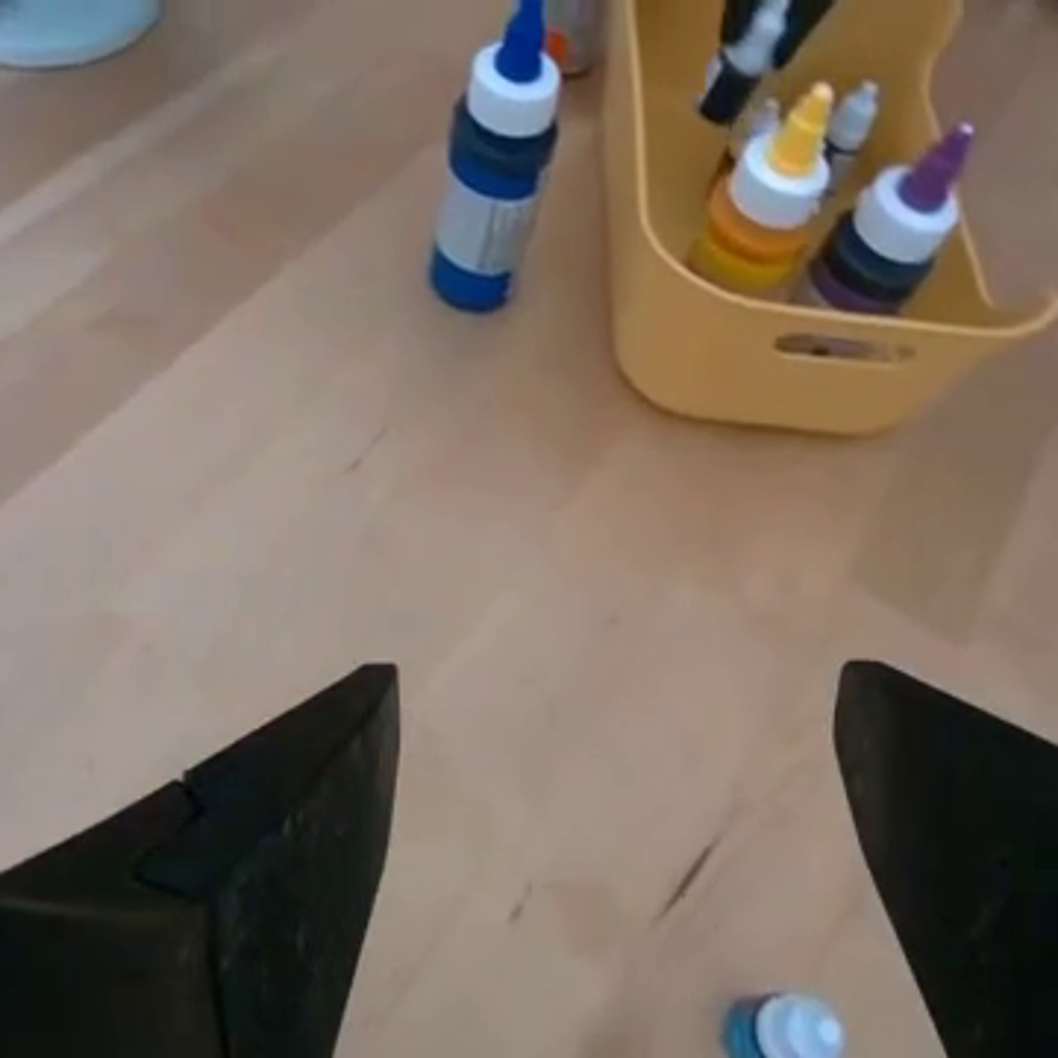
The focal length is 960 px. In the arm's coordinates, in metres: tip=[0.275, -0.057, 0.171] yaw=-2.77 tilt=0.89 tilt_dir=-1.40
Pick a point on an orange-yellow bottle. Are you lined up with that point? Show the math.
Orange-yellow bottle: at (765, 201)
Where the gripper would land, going straight down: (386, 924)
Offset right in the image ~ 0.091 m
Offset up in the image ~ 0.195 m
Image right, in the arm's axes = (cos(yaw), sin(yaw)) = (cos(-2.77), sin(-2.77)) = (-0.932, -0.363)
Image up, in the arm's axes = (-sin(yaw), cos(yaw)) = (0.363, -0.932)
Move = offset right * image right + offset up * image up = 0.091 * (-0.932, -0.363) + 0.195 * (0.363, -0.932) = (-0.014, -0.215) m
Goal = tip + move = (0.275, -0.057) + (-0.014, -0.215) = (0.261, -0.272) m
Length of the move = sqrt((-0.014)**2 + (-0.215)**2) = 0.215 m
Lined up (within 0.02 m)? 0.215 >= 0.02, so no
